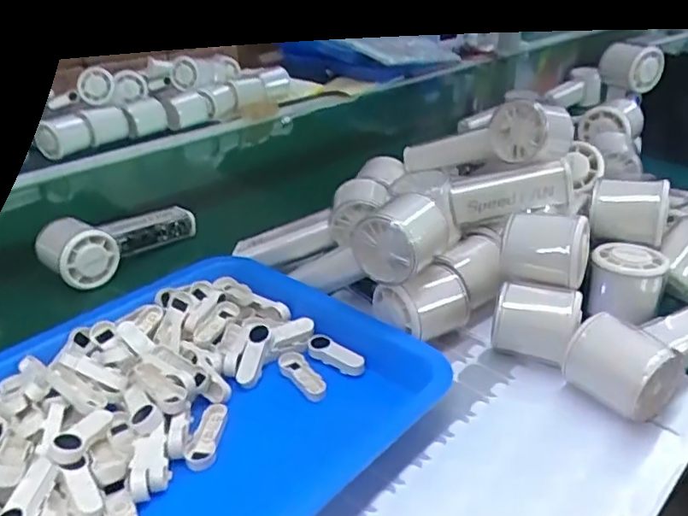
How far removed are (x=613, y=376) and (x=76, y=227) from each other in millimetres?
480

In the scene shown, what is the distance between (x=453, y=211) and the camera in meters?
0.533

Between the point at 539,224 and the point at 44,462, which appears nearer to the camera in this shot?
the point at 44,462

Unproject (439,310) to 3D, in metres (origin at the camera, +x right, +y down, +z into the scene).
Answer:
(0.076, 0.042, 0.481)

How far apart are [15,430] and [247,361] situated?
0.154 metres

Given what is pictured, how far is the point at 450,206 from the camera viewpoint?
0.529m

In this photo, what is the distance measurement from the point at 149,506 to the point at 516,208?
36.6 centimetres

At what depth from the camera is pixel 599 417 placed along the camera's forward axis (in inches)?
16.10

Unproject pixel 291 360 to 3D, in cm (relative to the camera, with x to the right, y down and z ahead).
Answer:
(-4.0, 7.7, 45.7)

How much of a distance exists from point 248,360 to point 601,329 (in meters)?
0.251

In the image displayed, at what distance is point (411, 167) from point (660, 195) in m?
0.224

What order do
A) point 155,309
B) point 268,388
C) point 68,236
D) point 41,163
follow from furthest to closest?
point 41,163 > point 68,236 > point 155,309 > point 268,388

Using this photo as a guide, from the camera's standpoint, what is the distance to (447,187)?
0.519 meters

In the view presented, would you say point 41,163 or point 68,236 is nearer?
point 68,236

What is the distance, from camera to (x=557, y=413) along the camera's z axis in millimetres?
416

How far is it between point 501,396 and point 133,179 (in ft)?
2.312

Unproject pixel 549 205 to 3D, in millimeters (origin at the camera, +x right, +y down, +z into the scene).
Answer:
(178, -46, 524)

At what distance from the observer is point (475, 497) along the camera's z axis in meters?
0.361

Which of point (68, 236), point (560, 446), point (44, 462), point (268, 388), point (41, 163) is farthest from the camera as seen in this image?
point (41, 163)

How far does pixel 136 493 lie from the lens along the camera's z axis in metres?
0.349

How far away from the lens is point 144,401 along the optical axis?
15.76 inches

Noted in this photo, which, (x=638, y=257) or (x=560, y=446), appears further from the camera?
(x=638, y=257)

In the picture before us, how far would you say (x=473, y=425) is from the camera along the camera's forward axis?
41.1 centimetres
